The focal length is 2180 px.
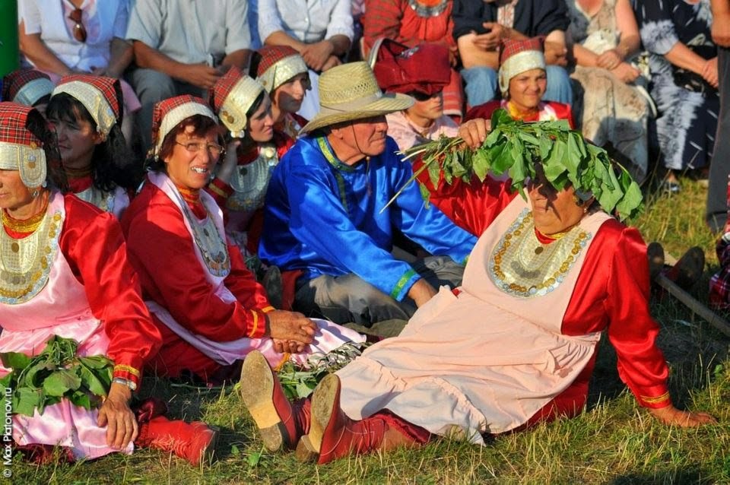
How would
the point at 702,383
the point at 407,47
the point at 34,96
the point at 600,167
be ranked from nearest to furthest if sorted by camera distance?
the point at 600,167
the point at 702,383
the point at 34,96
the point at 407,47

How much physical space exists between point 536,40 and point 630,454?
7659mm

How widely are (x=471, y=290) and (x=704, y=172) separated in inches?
357

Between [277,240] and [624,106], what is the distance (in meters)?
5.61

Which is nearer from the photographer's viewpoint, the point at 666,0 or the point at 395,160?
the point at 395,160

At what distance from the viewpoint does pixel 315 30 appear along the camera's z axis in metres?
17.6

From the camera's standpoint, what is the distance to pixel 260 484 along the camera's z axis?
881 centimetres

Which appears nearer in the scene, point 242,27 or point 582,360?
point 582,360

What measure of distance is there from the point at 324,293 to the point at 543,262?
114 inches

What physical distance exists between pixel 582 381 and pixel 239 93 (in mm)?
3902

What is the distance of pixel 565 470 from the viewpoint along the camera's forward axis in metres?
9.12

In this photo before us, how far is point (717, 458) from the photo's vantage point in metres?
9.31

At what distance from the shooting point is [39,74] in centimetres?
1338

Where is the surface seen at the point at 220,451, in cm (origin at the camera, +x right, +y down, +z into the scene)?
(-63, 91, 944)

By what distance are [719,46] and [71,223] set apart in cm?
803

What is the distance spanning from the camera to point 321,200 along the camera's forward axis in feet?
40.0

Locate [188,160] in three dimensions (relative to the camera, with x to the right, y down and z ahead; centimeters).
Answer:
(-91, -42, 1117)

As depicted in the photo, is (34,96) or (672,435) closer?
(672,435)

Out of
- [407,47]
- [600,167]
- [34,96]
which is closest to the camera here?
[600,167]

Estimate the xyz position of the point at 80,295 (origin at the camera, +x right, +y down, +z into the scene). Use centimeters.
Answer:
(-128, 24, 981)

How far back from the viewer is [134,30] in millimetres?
16062

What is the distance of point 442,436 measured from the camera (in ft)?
30.2

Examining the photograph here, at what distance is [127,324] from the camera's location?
9.49 m
